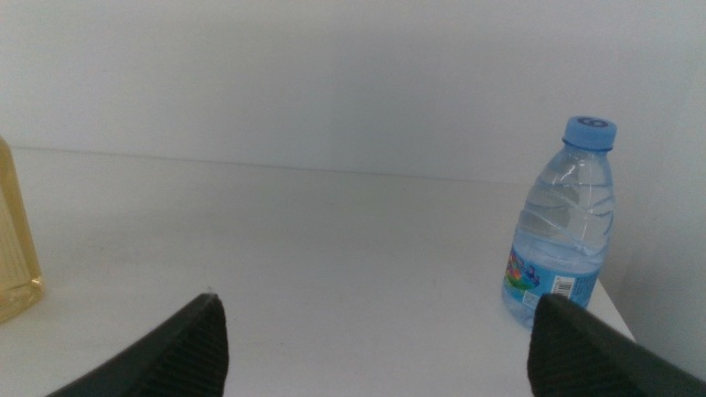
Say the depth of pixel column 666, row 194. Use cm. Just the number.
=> 60.7
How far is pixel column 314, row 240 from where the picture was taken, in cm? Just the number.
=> 50.3
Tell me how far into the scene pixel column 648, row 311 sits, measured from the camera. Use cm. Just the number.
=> 62.8
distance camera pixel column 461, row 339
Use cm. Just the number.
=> 38.5
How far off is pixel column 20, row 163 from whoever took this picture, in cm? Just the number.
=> 61.8
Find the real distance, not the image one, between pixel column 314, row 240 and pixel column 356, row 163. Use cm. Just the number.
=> 17.1
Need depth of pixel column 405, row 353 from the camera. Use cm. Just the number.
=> 36.7
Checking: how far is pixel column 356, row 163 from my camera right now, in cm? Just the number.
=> 64.2
